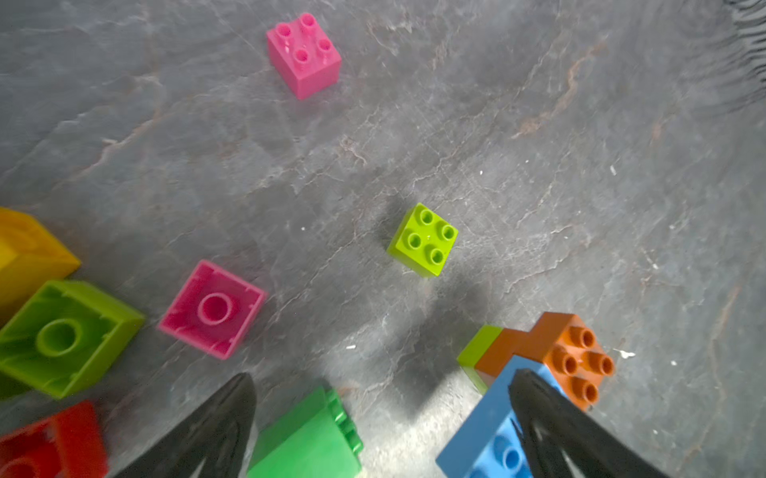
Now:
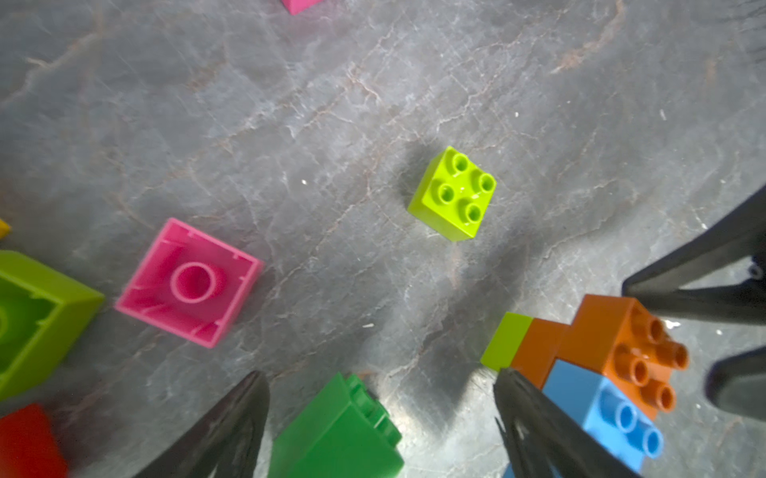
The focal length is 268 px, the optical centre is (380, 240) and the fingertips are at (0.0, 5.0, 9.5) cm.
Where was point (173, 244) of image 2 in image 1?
[201, 279]
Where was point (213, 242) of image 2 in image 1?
[231, 278]
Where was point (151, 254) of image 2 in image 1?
[185, 287]
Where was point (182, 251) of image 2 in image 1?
[207, 284]
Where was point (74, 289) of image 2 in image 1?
[126, 312]
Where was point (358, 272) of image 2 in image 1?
[343, 302]
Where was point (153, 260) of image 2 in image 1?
[186, 291]
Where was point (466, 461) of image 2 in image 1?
[434, 471]
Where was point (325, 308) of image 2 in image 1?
[316, 331]
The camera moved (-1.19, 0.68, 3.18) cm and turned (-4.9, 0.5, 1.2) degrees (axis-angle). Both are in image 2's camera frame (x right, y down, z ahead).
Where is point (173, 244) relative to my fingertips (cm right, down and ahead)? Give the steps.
In image 1: (201, 279)
Lens distortion: small
With the camera's turn undone = (201, 279) rotated by (4.9, -0.5, -1.2) degrees = (200, 260)
Disparity in x = 200 - 173 = 27 px
Pixels from centre = 200 - 380 = -180 px
Depth = (focal length × move right - pixels from centre × move ahead) / disparity = (268 × (-1.19) - (-180) × 3.18) / 27 = (-318.92 - (-572.4)) / 27 = 253.48 / 27 = 9.4 cm
Right of the camera = (x - centre x) × depth / focal length = (173 - 380) × 9.4 / 268 = -7.3 cm
Down from the camera = (y - centre y) × depth / focal length = (244 - 240) × 9.4 / 268 = 0.1 cm
Offset = (right, down, depth) - fingertips = (-7.3, 0.1, 9.4) - (0.0, 5.0, 9.5) = (-7.3, -4.9, -0.1) cm
Would closing now pinch that exact spot? no
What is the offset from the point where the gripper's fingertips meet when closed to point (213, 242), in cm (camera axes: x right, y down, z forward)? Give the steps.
In image 1: (231, 278)
Lens distortion: small
With the camera's turn undone = (231, 278) rotated by (4.9, -0.5, -1.2) degrees = (230, 258)
Disparity in x = 230 - 213 = 17 px
Pixels from centre = 230 - 380 = -150 px
Depth = (focal length × move right - pixels from centre × move ahead) / disparity = (268 × (-1.19) - (-150) × 3.18) / 17 = (-318.92 - (-477)) / 17 = 158.08 / 17 = 9.3 cm
Right of the camera = (x - centre x) × depth / focal length = (213 - 380) × 9.3 / 268 = -5.8 cm
Down from the camera = (y - centre y) × depth / focal length = (242 - 240) × 9.3 / 268 = 0.1 cm
Offset = (right, down, depth) - fingertips = (-5.8, 0.1, 9.3) - (0.0, 5.0, 9.5) = (-5.8, -4.9, -0.2) cm
Would closing now pinch that exact spot? no
